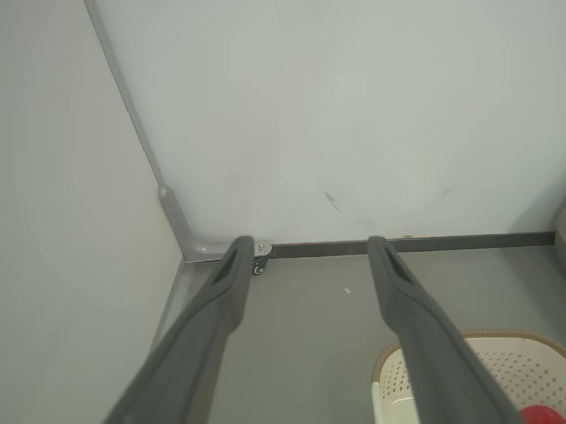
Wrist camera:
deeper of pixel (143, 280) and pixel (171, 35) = pixel (143, 280)
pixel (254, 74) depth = 46.9 centimetres
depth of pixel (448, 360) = 5.7 centimetres
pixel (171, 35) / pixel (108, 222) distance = 29.1 centimetres
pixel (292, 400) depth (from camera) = 49.0 centimetres
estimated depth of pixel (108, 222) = 43.9 centimetres
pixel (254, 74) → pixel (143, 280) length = 38.9 centimetres
